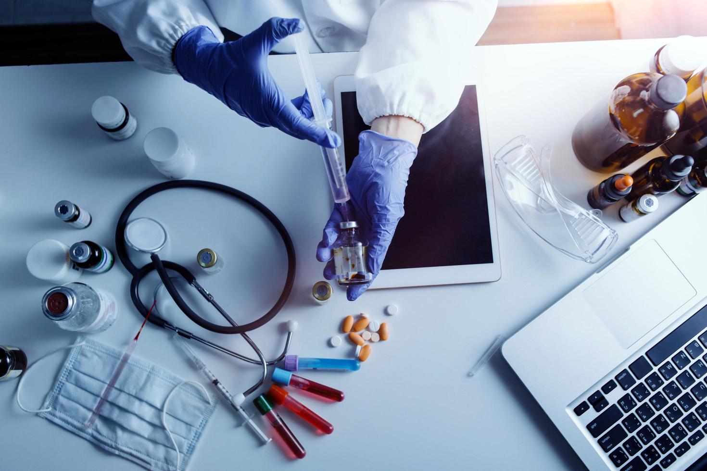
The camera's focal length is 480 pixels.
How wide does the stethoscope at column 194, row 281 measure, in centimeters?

17.9 centimeters

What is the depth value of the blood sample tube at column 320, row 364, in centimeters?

53.5 centimeters

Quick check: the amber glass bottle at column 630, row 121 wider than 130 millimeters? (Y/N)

N

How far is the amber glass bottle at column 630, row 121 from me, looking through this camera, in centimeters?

52.5 centimeters

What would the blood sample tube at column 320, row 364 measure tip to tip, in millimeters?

83 millimeters

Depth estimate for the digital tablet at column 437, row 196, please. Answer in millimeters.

570 millimeters

